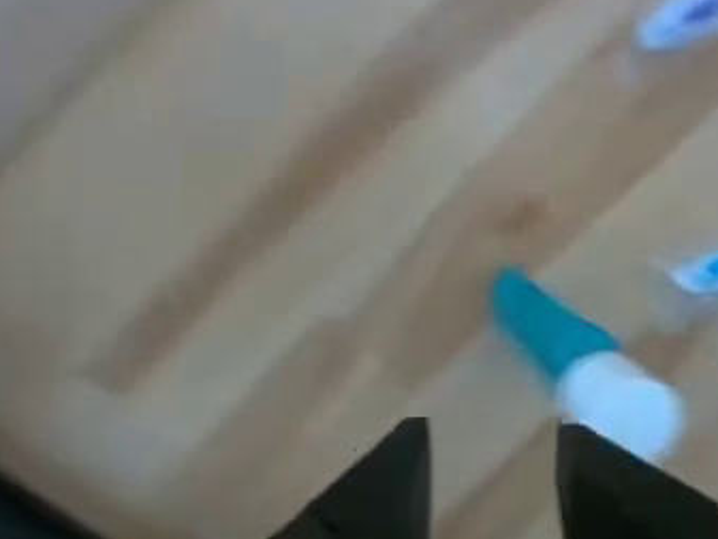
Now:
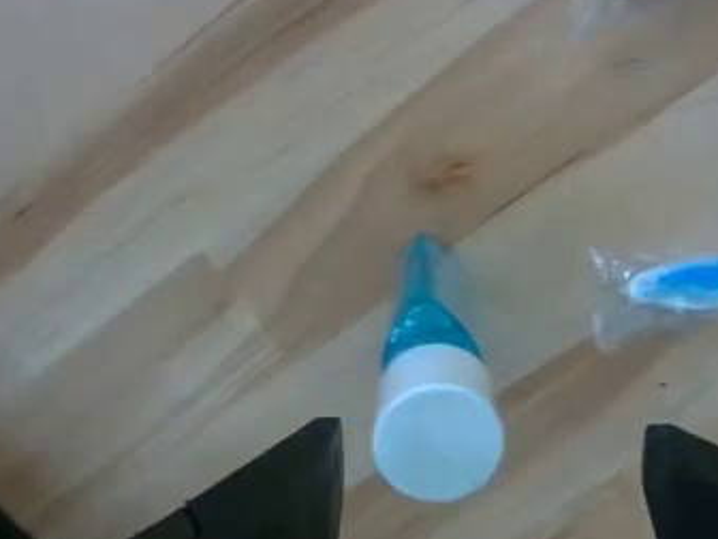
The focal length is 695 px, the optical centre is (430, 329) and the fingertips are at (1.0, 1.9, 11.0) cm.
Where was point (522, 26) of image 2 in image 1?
[569, 90]
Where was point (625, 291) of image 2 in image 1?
[679, 284]
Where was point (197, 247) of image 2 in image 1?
[320, 311]
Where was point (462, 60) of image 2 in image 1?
[526, 122]
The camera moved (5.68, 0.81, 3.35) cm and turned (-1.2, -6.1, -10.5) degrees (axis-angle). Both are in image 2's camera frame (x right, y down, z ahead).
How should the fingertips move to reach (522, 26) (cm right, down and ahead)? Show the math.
Same point in image 1: (569, 90)
Lens distortion: small
Corrected for the turn = (569, 90) rotated by (1.2, 6.1, 10.5) degrees = (694, 103)
Shift in x = 694 - 522 = 172 px
Pixels from centre = 694 - 430 = 264 px
Depth = (focal length * move right - pixels from centre * move ahead) / shift = (695 * 5.68 - 264 * 3.35) / 172 = (3947.6 - 884.4) / 172 = 3063.2 / 172 = 17.8 cm
Right of the camera = (x - centre x) * depth / focal length = (522 - 430) * 17.8 / 695 = 2.4 cm
Down from the camera = (y - centre y) * depth / focal length = (26 - 329) * 17.8 / 695 = -7.8 cm
Offset = (right, down, depth) - fingertips = (2.4, -7.8, 17.8) - (1.0, 1.9, 11.0) = (1.4, -9.7, 6.8) cm
Between the fingers? no
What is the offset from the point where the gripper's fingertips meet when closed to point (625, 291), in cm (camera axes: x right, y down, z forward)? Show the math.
Same point in image 1: (679, 284)
Lens distortion: small
Corrected for the turn = (679, 284) rotated by (1.2, 6.1, 10.5) degrees = (772, 322)
Shift in x = 772 - 625 = 147 px
Pixels from centre = 772 - 430 = 342 px
Depth = (focal length * move right - pixels from centre * move ahead) / shift = (695 * 5.68 - 342 * 3.35) / 147 = (3947.6 - 1145.7) / 147 = 2801.9 / 147 = 19.1 cm
Right of the camera = (x - centre x) * depth / focal length = (625 - 430) * 19.1 / 695 = 5.4 cm
Down from the camera = (y - centre y) * depth / focal length = (291 - 329) * 19.1 / 695 = -1.0 cm
Offset = (right, down, depth) - fingertips = (5.4, -1.0, 19.1) - (1.0, 1.9, 11.0) = (4.4, -2.9, 8.1) cm
Between the fingers? no
